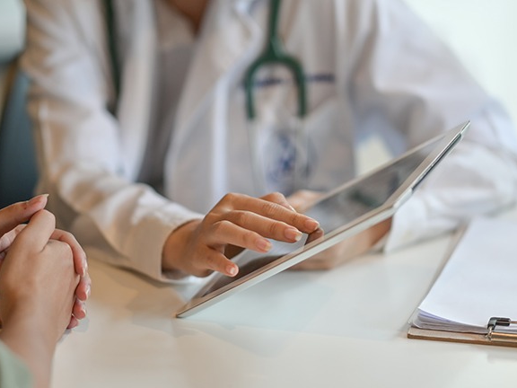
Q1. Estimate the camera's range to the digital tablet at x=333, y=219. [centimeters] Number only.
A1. 110.9

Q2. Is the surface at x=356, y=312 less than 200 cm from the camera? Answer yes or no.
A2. yes

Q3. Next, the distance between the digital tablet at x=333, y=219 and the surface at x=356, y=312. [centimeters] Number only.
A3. 8.2

